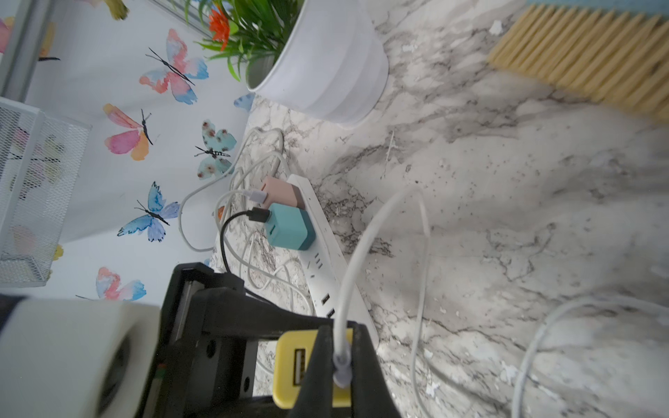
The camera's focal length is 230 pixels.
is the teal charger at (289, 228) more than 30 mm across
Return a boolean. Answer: True
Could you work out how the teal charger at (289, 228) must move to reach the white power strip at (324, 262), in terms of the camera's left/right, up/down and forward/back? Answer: Right 35 mm, down 31 mm, back 1 mm
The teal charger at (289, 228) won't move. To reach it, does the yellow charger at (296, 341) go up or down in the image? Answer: Up
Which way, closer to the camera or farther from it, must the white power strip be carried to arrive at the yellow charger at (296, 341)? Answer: Closer
